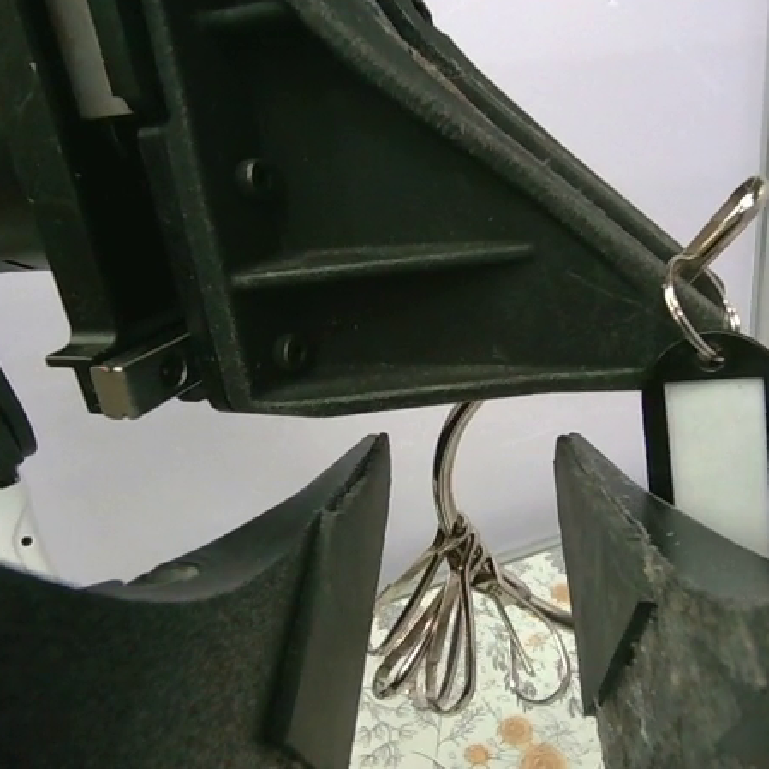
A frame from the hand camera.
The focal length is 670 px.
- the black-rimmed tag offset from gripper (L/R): 0.038 m to the right
